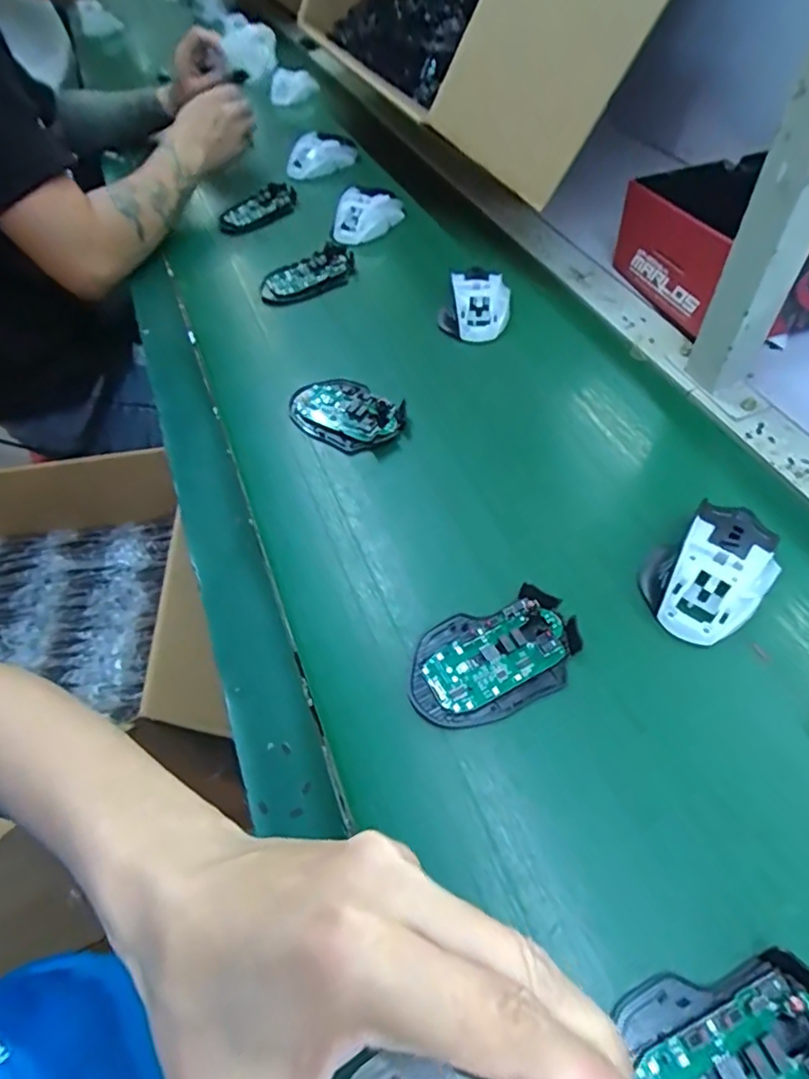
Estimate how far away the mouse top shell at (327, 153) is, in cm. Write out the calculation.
Endpoints: (287, 161), (358, 149)
Real size ≈ 10.2 cm
Size in the image = √((358 − 287)² + (161 − 149)²) = 72 px
Focal length ≈ 560 px
Distance from the camera = focal length × real size / size in the image = 560 × 10.2 / 72 = 79.3 cm
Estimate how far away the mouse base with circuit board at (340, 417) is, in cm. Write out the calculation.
Endpoints: (292, 395), (399, 437)
Real size ≈ 10.6 cm
Size in the image = √((399 − 292)² + (437 − 395)²) = 115 px
Distance from the camera = focal length × real size / size in the image = 560 × 10.6 / 115 = 51.6 cm
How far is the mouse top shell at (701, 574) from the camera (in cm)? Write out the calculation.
Endpoints: (760, 521), (661, 627)
Real size ≈ 10.0 cm
Size in the image = √((760 − 661)² + (627 − 521)²) = 145 px
Distance from the camera = focal length × real size / size in the image = 560 × 10.0 / 145 = 38.6 cm
